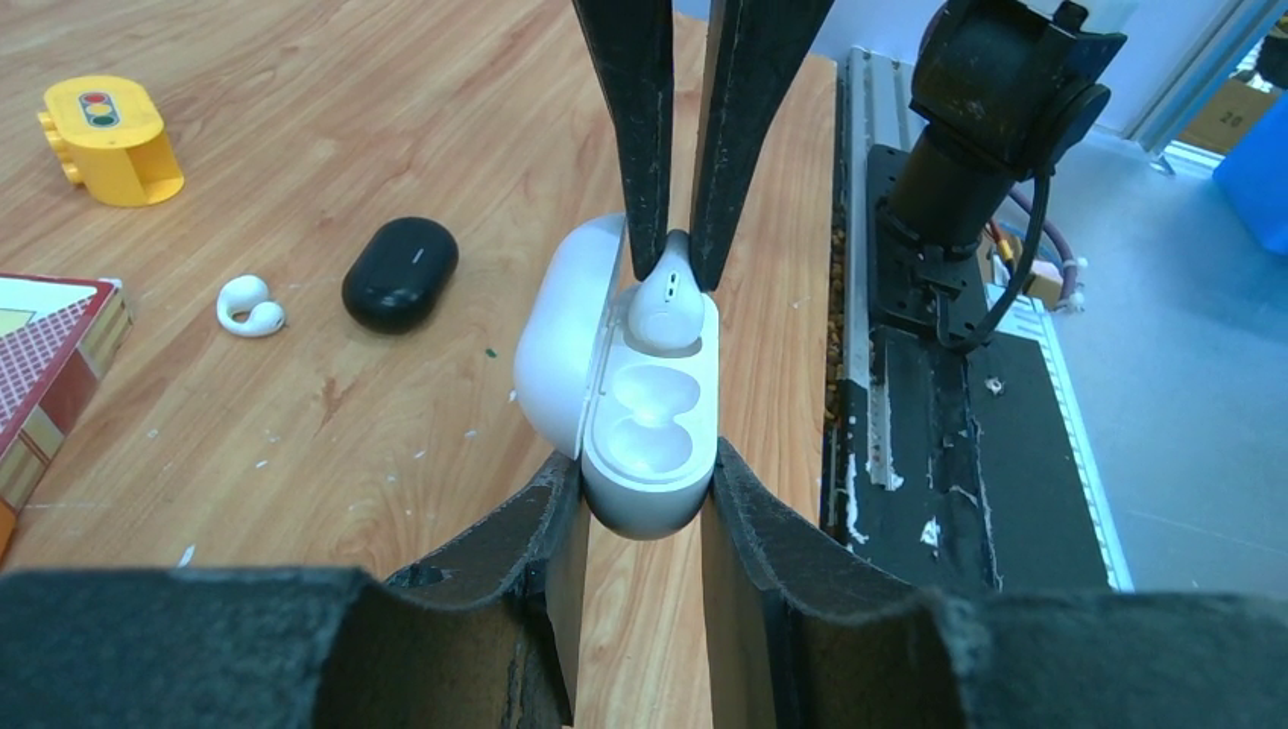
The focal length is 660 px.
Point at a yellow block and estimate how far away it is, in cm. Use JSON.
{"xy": [110, 137], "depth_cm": 28.3}
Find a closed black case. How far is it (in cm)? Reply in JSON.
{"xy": [400, 274], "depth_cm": 27.9}
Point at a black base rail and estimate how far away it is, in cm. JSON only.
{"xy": [940, 410], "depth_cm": 32.6}
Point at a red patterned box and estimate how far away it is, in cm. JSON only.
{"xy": [46, 372], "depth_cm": 21.8}
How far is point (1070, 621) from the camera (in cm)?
3.3
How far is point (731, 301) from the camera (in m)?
0.349
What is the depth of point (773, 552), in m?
0.087
